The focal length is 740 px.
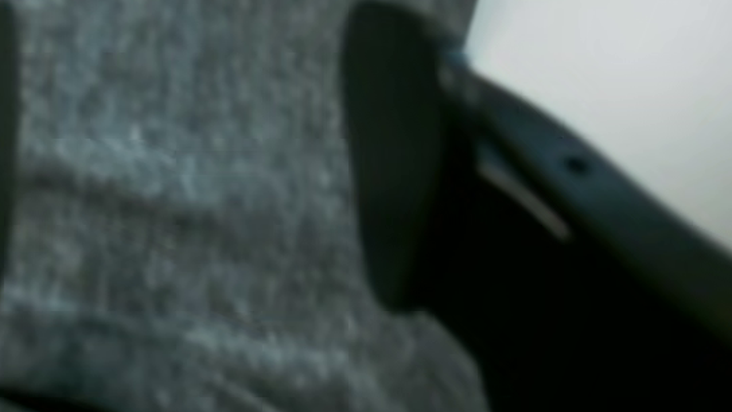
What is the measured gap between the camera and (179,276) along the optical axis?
0.154 m

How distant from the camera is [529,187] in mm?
82

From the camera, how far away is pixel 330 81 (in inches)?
6.90

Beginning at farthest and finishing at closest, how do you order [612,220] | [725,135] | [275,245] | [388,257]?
[725,135], [275,245], [388,257], [612,220]

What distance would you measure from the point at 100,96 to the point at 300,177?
0.049 meters

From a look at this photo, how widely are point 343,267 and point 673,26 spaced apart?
4.53 inches

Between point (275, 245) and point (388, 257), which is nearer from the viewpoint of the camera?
point (388, 257)

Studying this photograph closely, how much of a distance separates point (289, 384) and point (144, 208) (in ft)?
0.156

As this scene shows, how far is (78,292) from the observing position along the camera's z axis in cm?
14.4

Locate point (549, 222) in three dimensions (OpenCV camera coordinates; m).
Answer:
(0.017, 0.001, 0.078)

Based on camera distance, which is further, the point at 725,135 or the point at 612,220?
the point at 725,135

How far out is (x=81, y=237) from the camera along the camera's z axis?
0.479ft

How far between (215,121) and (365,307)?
53 mm

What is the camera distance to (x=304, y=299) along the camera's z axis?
6.55 inches

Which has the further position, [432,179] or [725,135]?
[725,135]

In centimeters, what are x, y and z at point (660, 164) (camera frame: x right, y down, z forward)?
(7.2, -1.2, 21.0)

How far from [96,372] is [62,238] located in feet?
0.089

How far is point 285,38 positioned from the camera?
0.172 meters

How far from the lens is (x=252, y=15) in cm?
17.0

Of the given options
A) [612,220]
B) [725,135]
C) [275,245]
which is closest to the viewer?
[612,220]

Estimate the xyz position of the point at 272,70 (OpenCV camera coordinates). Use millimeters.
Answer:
(-21, -31, 170)

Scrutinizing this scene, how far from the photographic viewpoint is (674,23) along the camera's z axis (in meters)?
0.218
